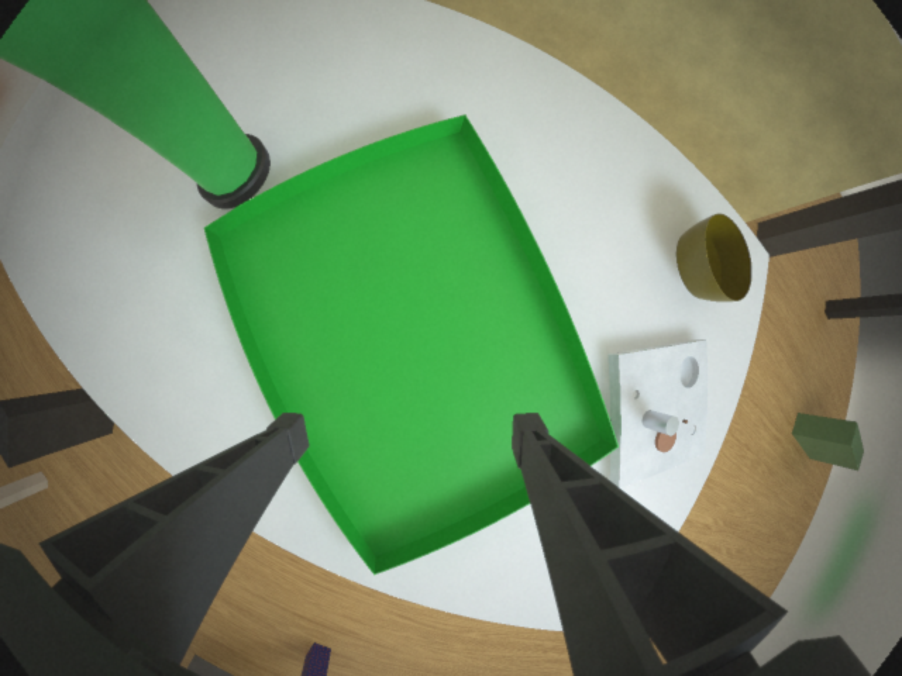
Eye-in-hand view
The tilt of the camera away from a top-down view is 9 deg.
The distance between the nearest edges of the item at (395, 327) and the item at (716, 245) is 8 inches.
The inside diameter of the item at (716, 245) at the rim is 5 inches.
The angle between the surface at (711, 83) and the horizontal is 90 deg.
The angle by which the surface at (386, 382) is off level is 0 deg.
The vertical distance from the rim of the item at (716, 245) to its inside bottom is 2 inches.
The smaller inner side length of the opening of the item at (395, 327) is 11 inches.
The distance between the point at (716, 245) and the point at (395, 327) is 19 inches.
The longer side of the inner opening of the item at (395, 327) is 15 inches.
